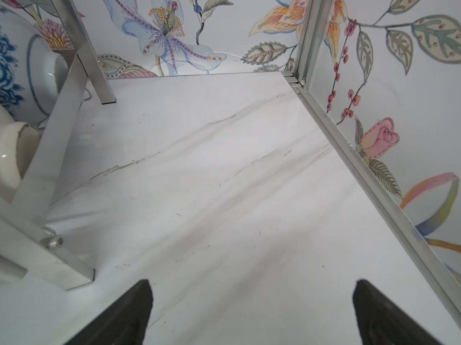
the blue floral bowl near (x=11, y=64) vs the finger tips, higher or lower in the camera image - higher
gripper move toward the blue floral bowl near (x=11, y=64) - 21.1 cm to the left, then 8.6 cm up, then 14.5 cm forward
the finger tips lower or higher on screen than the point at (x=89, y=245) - lower
